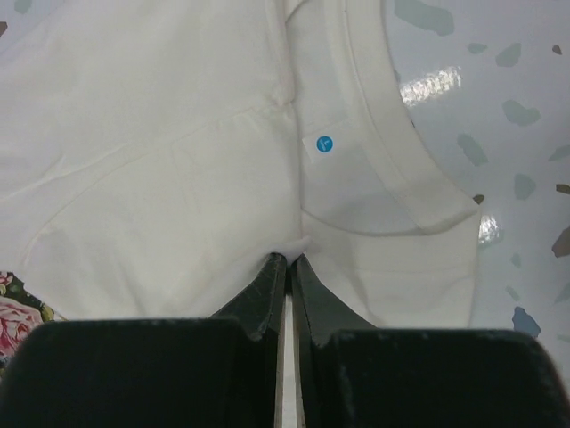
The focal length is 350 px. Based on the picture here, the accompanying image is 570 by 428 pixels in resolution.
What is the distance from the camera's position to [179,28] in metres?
0.192

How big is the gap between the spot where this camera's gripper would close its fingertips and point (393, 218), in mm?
77

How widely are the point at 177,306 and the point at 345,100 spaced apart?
0.167 metres

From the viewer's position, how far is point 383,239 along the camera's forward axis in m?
0.201

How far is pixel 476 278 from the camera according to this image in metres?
0.197

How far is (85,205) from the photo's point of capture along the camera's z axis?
23.0cm

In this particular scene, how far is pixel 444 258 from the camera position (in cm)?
19.7

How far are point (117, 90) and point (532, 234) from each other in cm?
24.9

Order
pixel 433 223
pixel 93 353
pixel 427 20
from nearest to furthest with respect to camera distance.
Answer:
pixel 93 353 → pixel 427 20 → pixel 433 223

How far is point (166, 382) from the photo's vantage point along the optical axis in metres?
0.030

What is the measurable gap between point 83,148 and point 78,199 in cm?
3.4

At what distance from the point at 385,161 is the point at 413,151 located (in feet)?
0.051

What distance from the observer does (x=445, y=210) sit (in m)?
0.191

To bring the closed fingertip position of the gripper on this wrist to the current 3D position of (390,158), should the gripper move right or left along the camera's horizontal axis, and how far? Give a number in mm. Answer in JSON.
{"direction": "right", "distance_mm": 54}

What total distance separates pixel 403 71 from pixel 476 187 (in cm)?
7.2

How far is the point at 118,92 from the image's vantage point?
20.7 cm

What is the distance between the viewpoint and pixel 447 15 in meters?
0.168

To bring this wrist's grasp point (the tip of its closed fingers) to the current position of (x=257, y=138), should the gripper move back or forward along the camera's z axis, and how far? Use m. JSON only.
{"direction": "forward", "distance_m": 0.050}

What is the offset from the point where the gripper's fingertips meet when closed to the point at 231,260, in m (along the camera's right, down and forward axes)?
(-0.037, 0.008, 0.071)

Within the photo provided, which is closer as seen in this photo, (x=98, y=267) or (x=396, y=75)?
(x=396, y=75)

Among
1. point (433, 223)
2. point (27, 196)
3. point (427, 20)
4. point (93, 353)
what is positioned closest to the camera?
point (93, 353)

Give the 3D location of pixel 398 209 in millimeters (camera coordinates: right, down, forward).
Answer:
(59, -6, 195)

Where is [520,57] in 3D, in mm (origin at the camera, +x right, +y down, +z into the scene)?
(110, -78, 167)

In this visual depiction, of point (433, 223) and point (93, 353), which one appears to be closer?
point (93, 353)

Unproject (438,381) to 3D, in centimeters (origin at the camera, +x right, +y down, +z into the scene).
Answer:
(1.3, 1.4, 3.0)

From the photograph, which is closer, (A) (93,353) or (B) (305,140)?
(A) (93,353)

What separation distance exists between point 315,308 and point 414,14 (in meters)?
0.159
